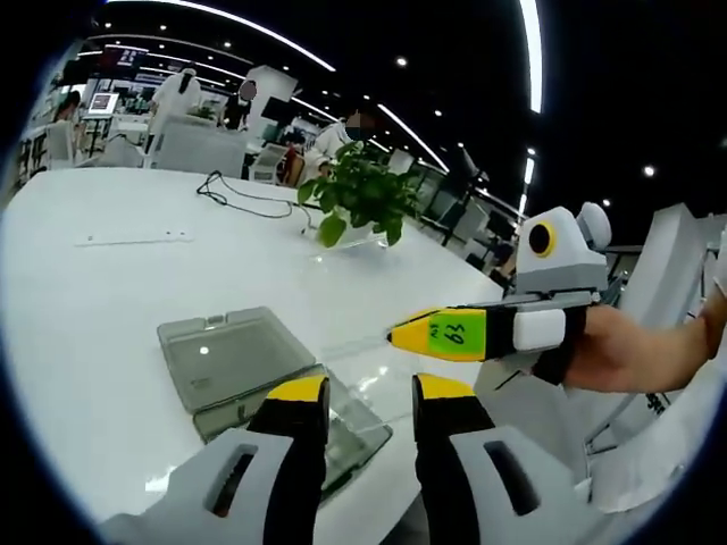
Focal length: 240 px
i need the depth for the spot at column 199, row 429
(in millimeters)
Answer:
The camera is 121 mm from the spot at column 199, row 429.
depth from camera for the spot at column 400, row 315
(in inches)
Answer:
Roughly 21.2 in.
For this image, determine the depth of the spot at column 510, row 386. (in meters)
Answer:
Roughly 0.316 m.
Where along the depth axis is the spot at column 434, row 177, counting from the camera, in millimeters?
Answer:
I'd estimate 5117 mm.
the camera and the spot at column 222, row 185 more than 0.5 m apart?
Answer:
yes
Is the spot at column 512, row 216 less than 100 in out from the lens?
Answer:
no
